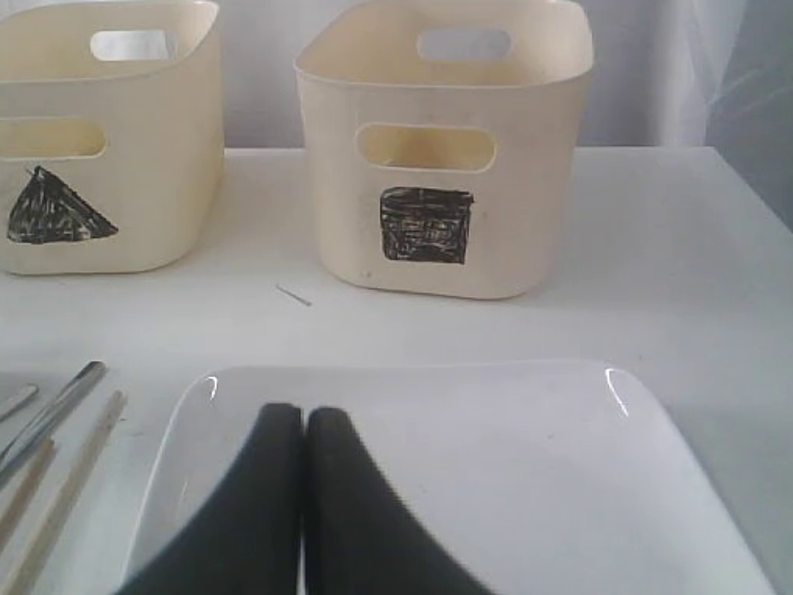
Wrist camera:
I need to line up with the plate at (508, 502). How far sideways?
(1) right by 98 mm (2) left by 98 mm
1
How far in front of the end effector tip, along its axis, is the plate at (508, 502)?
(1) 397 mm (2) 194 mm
2
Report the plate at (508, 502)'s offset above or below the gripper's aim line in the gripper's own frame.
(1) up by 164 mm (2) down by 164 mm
2
